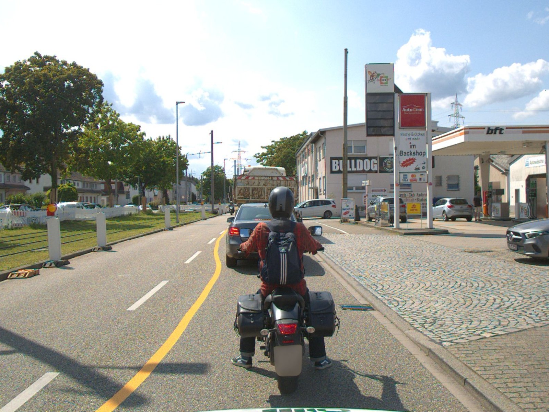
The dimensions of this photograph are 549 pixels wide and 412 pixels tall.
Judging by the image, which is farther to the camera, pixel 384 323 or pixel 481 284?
pixel 481 284

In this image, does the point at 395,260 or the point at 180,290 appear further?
the point at 395,260

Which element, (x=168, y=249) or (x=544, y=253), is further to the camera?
(x=168, y=249)

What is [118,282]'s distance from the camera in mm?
10818

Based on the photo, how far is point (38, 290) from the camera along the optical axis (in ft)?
33.4

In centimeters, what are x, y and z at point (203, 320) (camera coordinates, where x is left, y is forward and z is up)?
(95, 745, -146)

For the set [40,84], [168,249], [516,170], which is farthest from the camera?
[516,170]

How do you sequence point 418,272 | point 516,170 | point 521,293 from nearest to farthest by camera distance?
point 521,293, point 418,272, point 516,170

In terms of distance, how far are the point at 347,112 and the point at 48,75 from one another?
67.6 ft

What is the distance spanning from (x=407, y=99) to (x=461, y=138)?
5277 millimetres

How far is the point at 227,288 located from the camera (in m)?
9.94

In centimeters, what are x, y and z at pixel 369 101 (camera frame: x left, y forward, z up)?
(-437, 2553, 459)

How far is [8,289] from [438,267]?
8.78 m

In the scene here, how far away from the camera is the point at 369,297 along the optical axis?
9.11 m

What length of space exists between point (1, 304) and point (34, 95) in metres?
32.6

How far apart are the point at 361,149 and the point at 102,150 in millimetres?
25242

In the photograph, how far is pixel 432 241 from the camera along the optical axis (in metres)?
19.2

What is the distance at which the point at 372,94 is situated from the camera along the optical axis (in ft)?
83.7

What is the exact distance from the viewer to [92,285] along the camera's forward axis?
10.7 m

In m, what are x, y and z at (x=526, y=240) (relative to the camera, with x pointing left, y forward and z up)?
(-5.72, 12.56, -0.76)

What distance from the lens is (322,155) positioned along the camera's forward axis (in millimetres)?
52760

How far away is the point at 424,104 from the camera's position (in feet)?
83.9

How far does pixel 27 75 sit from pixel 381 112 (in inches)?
1033
